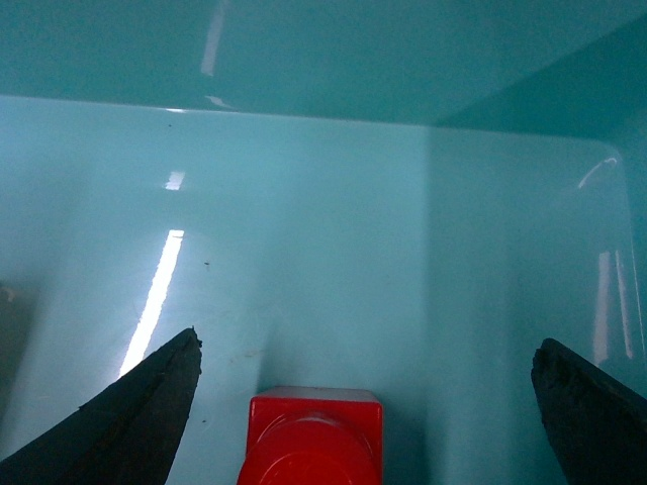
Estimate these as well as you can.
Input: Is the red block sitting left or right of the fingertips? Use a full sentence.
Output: To grasp the red block, the jaws have to slide left.
